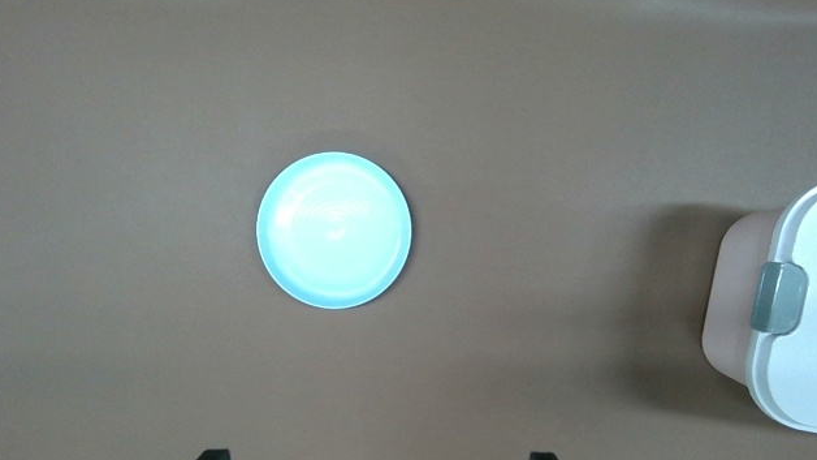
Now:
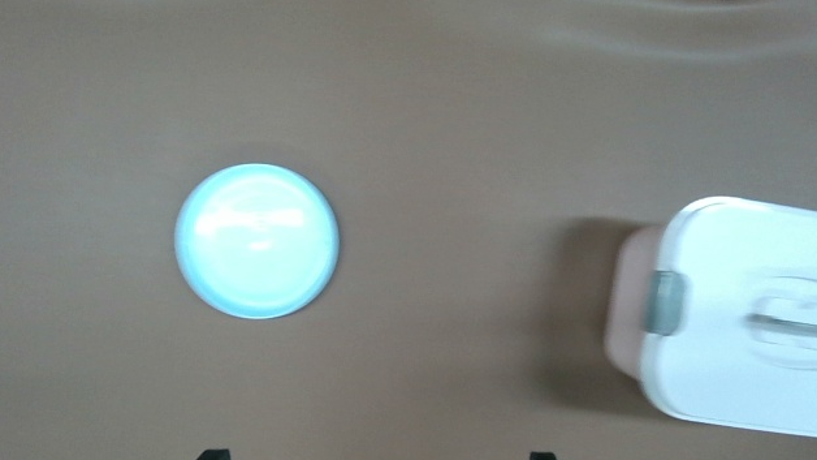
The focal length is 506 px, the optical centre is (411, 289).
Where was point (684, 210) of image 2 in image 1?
[806, 194]
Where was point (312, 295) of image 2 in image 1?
[385, 285]
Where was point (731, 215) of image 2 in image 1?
out of view
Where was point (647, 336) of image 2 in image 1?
[756, 335]
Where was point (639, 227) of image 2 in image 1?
[746, 214]
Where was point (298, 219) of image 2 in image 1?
[374, 208]
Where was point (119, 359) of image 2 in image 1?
[203, 344]
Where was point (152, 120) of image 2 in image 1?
[234, 112]
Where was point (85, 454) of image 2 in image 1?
[172, 433]
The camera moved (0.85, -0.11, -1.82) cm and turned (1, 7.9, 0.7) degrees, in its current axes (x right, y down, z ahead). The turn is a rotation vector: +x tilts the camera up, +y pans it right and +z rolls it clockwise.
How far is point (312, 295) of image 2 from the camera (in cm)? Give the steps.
In image 1: (385, 285)
Lens distortion: small
Without the rotation = (385, 285) rotated by (-1, -7.9, -0.7) degrees = (314, 295)
Shift in x = 314 - 312 = 2 px, too small to triangulate
Estimated depth ≈ 62.1 cm
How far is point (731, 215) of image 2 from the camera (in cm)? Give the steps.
In image 1: out of view, so can't triangulate
Estimated depth ≈ 51.8 cm
